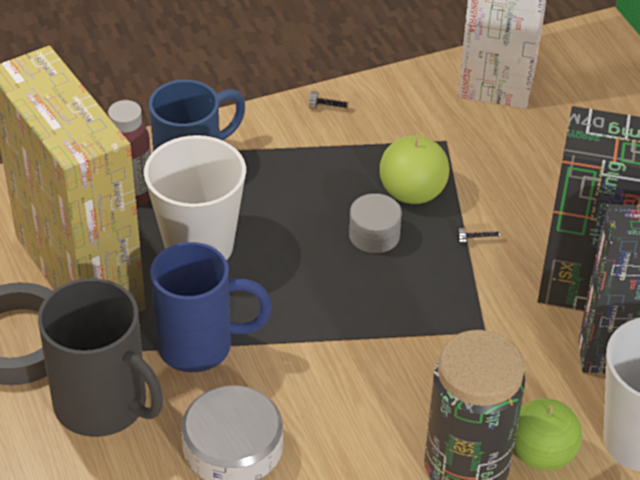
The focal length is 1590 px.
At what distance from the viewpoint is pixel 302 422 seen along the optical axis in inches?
53.93

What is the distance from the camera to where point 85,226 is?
52.56 inches

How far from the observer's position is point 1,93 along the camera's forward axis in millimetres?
1351

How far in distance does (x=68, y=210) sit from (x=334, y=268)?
0.29m

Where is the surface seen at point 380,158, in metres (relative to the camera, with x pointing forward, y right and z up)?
(1.596, 0.061, 0.082)

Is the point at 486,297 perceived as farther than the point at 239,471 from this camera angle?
Yes

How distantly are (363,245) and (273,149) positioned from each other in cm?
16.6

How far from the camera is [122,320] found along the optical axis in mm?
1353

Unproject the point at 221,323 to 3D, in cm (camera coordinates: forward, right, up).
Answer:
(137.6, -8.5, -7.2)

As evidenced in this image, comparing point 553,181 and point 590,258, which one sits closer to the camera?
point 590,258

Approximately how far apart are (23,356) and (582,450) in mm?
490

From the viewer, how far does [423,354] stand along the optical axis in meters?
1.42

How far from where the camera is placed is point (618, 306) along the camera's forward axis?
4.416 ft

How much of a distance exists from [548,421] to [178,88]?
1.649ft

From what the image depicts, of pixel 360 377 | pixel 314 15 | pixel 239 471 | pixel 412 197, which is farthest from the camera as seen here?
pixel 314 15

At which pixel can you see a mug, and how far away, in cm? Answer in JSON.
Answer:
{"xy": [102, 375], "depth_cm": 129.8}

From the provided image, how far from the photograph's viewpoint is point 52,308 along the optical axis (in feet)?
4.35

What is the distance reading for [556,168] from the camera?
5.226ft
